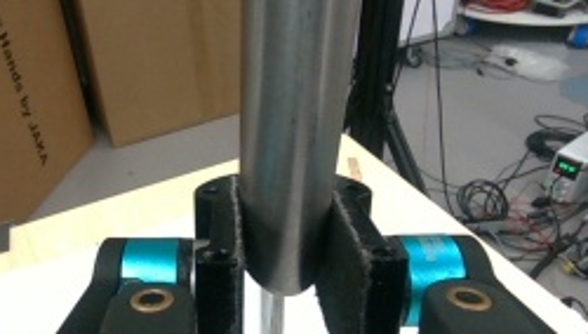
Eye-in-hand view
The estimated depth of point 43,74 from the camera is 1478 mm.
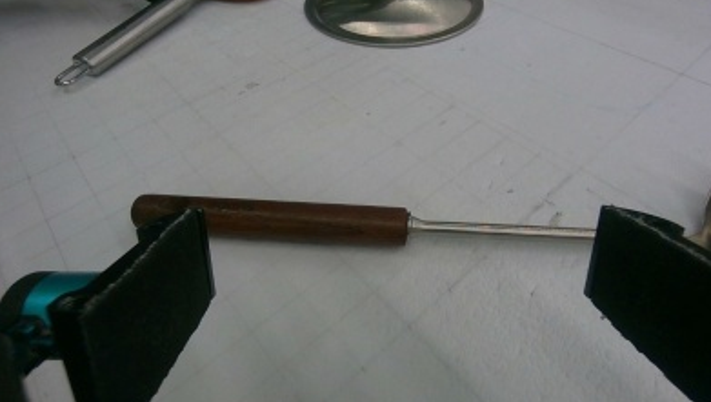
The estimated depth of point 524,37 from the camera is 289 mm.
